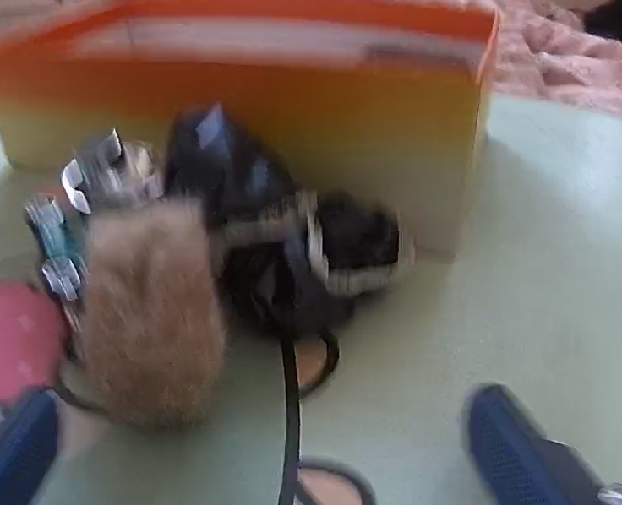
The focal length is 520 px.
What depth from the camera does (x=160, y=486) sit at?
12.0cm

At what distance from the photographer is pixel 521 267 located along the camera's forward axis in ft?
0.62

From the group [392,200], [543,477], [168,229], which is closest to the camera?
[543,477]

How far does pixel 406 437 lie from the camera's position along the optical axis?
13.3 cm

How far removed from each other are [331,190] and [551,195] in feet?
0.37

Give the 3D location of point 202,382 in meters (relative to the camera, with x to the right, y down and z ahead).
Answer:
(-0.028, 0.033, 0.130)

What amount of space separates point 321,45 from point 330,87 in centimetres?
13.9

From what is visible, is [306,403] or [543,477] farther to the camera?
[306,403]

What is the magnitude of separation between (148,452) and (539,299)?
0.454 feet

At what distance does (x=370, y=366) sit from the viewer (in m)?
0.15

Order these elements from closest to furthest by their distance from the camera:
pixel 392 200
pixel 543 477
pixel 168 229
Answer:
pixel 543 477
pixel 168 229
pixel 392 200

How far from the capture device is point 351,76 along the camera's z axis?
0.539 ft

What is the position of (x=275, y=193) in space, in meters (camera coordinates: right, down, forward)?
(-0.010, -0.017, 0.154)

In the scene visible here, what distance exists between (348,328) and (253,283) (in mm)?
35

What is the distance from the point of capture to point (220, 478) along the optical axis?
0.402 feet

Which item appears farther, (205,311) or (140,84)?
(140,84)

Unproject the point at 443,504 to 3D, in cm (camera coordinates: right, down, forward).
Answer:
(3.4, 6.2, 11.6)

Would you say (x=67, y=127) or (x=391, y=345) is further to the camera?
(x=67, y=127)

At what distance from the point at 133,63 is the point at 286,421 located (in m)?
0.15

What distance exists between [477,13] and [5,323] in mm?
266

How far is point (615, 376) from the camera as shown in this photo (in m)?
0.15

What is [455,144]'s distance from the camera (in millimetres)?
166

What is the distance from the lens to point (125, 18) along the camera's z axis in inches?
12.66
